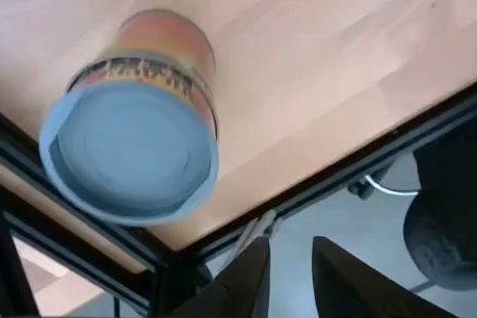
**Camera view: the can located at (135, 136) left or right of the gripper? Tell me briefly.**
Looks like left.

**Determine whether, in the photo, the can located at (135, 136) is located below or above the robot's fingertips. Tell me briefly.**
In the photo, the can located at (135, 136) is above the robot's fingertips.

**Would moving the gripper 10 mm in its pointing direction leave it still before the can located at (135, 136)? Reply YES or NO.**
YES

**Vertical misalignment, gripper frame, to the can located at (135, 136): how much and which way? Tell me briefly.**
About 30 mm up.

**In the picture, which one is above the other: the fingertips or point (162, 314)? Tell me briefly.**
The fingertips appear above point (162, 314) in the picture.

